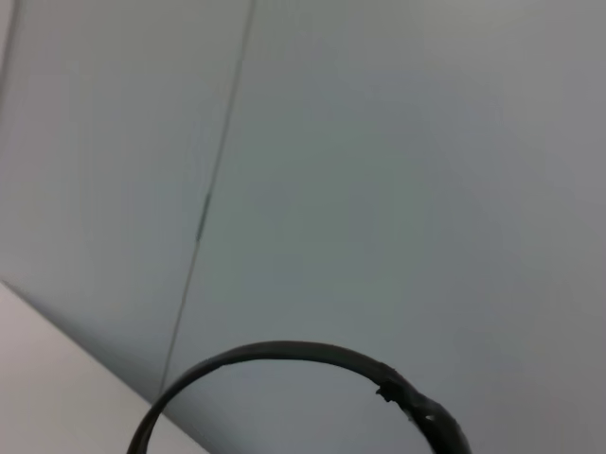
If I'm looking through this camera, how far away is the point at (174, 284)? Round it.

Close to 0.56 m.

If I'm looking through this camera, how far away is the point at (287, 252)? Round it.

Close to 0.47 m.

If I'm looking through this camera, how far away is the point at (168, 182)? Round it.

Close to 0.57 m.

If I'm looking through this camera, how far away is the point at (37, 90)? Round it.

Close to 0.69 m.

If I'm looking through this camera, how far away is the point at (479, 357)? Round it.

Close to 0.36 m.

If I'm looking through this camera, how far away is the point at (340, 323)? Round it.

Close to 0.43 m.

